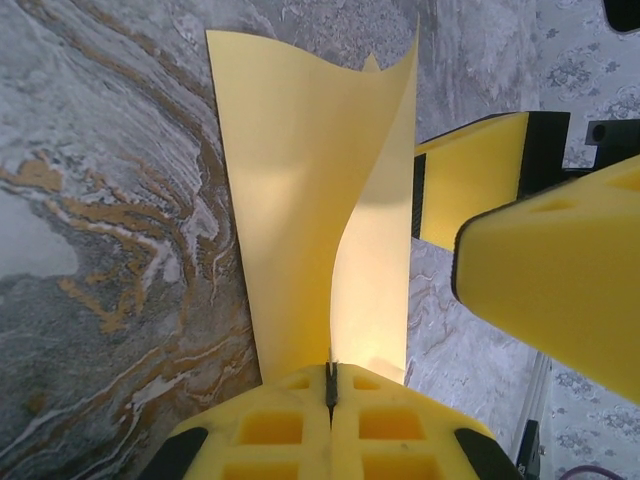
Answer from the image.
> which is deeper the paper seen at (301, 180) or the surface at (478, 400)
Probably the surface at (478, 400).
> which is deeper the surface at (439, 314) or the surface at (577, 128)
Probably the surface at (577, 128).
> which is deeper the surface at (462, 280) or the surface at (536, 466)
Probably the surface at (536, 466).
